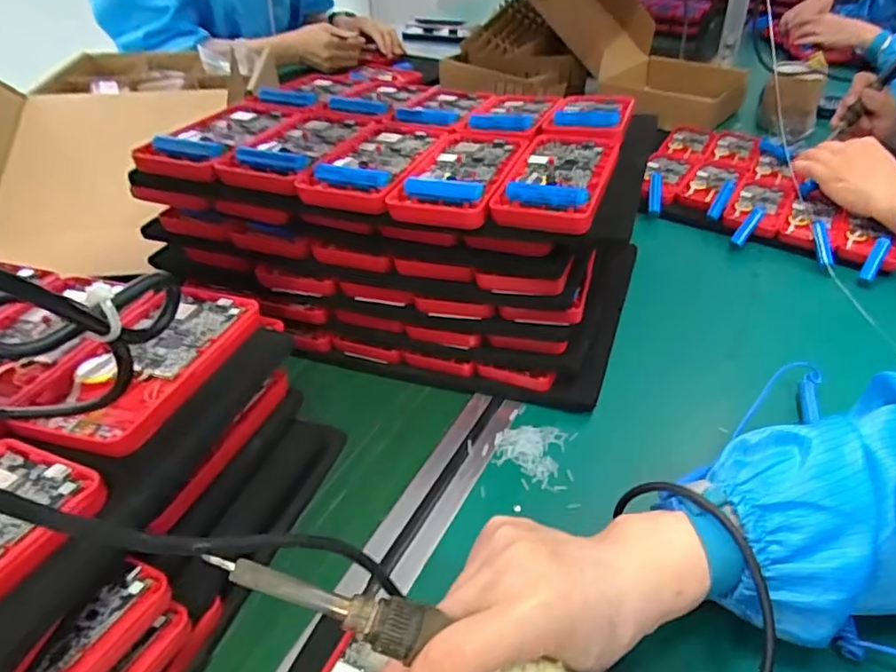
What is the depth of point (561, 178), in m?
0.388
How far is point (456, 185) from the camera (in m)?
0.395
